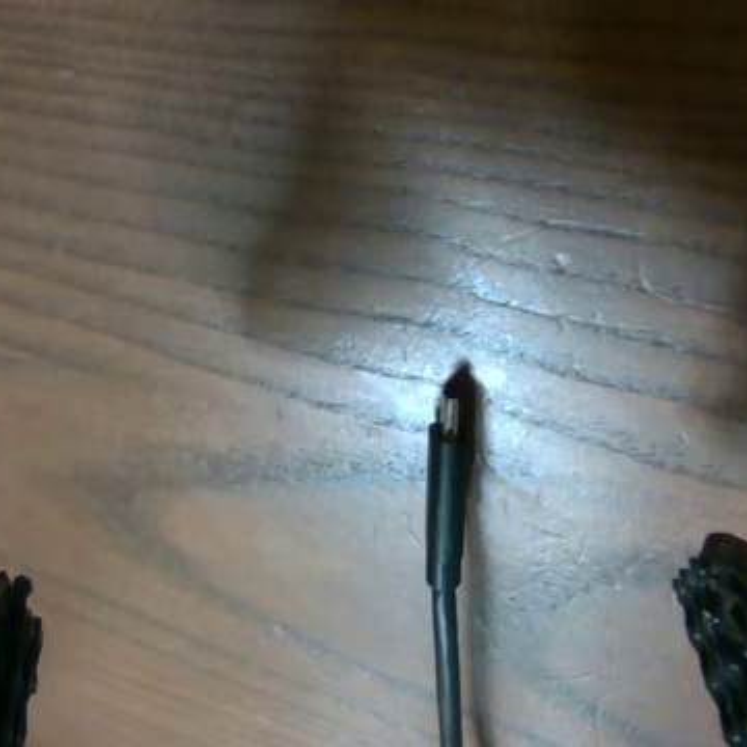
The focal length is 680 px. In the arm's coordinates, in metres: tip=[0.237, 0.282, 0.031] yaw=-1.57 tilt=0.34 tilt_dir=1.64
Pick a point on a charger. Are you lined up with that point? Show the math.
Charger: at (447, 509)
Spot straight below the gripper: (404, 467)
Gap right in the picture: about 0.010 m
Gap up in the picture: about -0.004 m
Picture right, in the arm's axes = (cos(yaw), sin(yaw)) = (cos(-1.57), sin(-1.57)) = (0.001, -1.000)
Picture up, in the arm's axes = (-sin(yaw), cos(yaw)) = (1.000, 0.001)
Move = gap right * picture right + gap up * picture up = 0.010 * (0.001, -1.000) + (-0.004) * (1.000, 0.001) = (-0.004, -0.010) m
Goal = tip + move = (0.237, 0.282) + (-0.004, -0.010) = (0.233, 0.272) m
Distance to move = sqrt((-0.004)^2 + (-0.010)^2) = 0.011 m
Lined up (within 0.02 m)? 0.011 < 0.02, so yes
